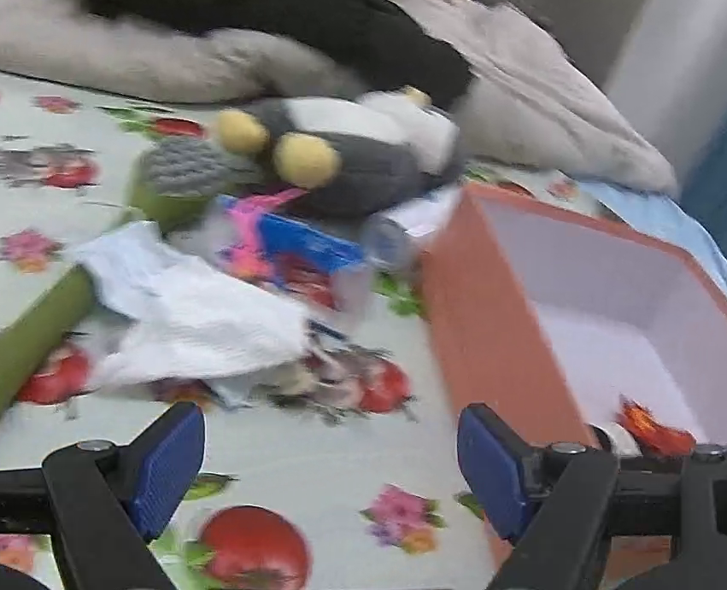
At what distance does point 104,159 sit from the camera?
612 mm

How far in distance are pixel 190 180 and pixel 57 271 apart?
155 millimetres

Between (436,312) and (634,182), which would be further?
(634,182)

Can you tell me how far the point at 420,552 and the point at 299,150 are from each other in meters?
0.365

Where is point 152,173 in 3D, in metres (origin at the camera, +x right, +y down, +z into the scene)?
(-0.193, -0.111, 0.560)

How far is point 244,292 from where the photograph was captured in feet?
1.560

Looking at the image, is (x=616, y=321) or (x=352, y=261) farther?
(x=616, y=321)

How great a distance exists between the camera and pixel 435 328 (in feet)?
1.918

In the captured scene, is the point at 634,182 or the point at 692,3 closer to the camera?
the point at 634,182

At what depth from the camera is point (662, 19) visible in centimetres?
194.4

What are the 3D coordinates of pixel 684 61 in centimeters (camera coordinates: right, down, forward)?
(122.9, -86.7, 209.4)

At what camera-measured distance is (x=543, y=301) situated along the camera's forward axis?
0.695 meters

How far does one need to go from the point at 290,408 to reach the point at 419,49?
552 mm

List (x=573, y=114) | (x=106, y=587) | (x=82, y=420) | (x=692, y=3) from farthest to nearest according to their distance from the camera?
(x=692, y=3) > (x=573, y=114) > (x=82, y=420) > (x=106, y=587)

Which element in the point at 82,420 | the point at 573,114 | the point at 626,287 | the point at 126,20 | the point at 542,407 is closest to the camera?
the point at 82,420

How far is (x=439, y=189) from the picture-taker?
0.732 m

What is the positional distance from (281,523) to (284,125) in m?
0.408

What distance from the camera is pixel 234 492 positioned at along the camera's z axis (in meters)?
0.387

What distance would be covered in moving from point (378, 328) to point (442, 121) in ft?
0.986

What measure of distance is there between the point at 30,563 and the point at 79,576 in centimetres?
29.3

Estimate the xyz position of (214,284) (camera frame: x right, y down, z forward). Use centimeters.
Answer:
(-11.1, -0.7, 47.3)

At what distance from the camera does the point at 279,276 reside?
1.809ft

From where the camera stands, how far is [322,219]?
67.6 cm
